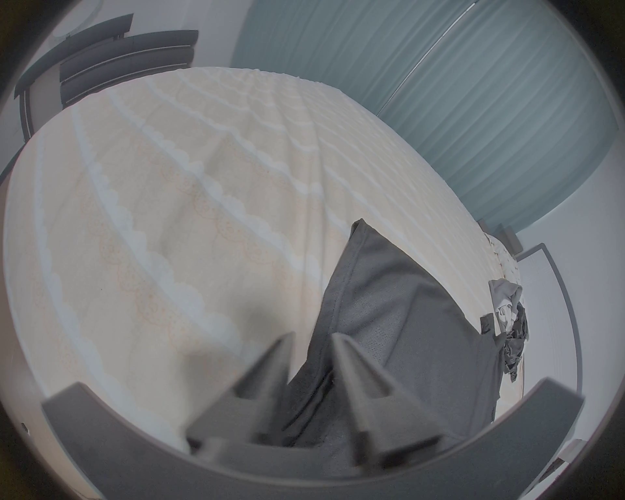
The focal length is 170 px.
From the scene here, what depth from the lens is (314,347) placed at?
0.106 metres

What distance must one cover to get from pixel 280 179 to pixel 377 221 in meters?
0.139

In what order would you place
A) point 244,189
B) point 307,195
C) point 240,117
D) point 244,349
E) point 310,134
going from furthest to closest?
point 310,134
point 240,117
point 307,195
point 244,189
point 244,349

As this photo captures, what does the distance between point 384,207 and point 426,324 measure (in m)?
0.179

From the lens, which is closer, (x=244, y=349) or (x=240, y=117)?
(x=244, y=349)

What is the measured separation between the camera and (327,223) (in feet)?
0.566

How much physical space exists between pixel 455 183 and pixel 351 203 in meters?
1.604

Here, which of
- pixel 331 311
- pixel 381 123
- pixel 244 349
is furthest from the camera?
pixel 381 123

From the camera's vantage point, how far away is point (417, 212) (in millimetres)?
315

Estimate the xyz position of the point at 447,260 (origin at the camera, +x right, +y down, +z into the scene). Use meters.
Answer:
(0.283, 0.021, 0.290)

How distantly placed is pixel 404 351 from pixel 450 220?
1.720 feet

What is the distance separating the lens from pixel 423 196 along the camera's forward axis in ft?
1.310

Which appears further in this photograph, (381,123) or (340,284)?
(381,123)

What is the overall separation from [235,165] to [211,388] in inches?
7.35

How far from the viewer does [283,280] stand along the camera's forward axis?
12.5 centimetres

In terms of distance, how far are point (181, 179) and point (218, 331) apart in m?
0.129

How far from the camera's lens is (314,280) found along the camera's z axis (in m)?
0.134

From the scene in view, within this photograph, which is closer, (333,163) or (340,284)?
(340,284)

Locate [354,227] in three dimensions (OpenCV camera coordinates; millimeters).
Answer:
(50, -27, 189)

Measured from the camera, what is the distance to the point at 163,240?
0.095 m

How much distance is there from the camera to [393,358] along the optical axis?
0.128 metres

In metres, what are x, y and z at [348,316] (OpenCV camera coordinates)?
(0.030, 0.053, 0.129)

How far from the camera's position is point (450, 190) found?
0.831 metres
